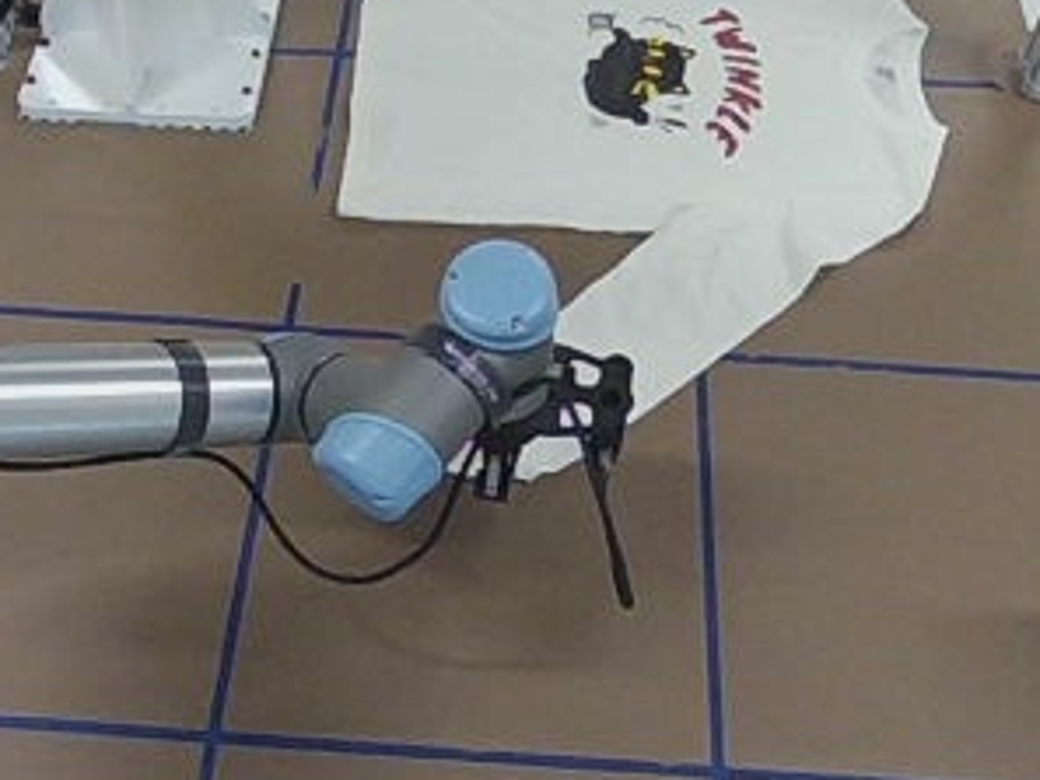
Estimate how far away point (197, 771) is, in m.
1.01
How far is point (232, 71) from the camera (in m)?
1.45
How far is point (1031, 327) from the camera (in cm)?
126.6
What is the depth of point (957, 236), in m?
1.34
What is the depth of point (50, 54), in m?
1.46
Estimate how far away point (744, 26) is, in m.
1.52
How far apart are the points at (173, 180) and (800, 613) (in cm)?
76.9
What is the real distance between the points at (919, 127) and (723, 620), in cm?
64.4
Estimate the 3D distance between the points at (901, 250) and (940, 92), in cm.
25.0
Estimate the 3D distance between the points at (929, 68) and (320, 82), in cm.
69.6
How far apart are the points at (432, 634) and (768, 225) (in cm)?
55.8
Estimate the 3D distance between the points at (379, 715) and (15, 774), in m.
0.29
